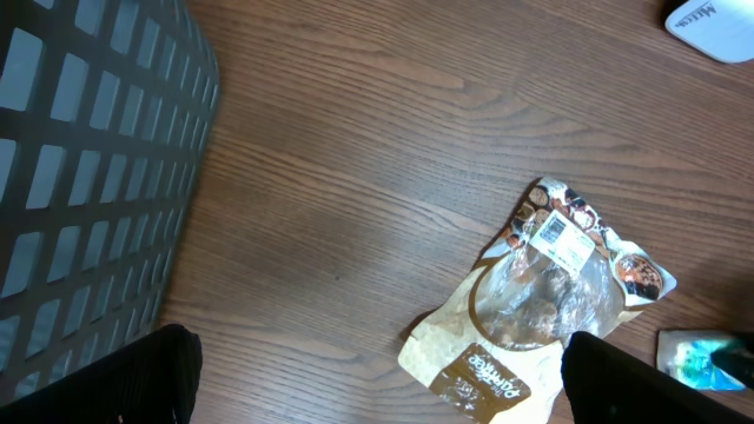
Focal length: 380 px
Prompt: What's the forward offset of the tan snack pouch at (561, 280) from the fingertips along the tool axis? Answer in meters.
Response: 0.212 meters.

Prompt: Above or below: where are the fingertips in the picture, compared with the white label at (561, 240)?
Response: Below.

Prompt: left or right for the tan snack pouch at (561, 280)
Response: Right.

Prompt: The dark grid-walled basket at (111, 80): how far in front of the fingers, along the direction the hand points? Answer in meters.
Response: 0.118 meters.

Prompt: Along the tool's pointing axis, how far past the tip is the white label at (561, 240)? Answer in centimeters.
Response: 23.1 centimeters.

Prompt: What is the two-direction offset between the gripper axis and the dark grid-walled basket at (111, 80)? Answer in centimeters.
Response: Left 12.6 centimeters / up 5.0 centimeters.

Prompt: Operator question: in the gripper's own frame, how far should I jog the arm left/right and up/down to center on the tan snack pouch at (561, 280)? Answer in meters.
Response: Right 0.166 meters / down 0.135 meters.

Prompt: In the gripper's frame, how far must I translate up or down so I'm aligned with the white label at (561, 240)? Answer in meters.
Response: Down 0.104 meters.

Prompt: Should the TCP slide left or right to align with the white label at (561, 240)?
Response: Right.

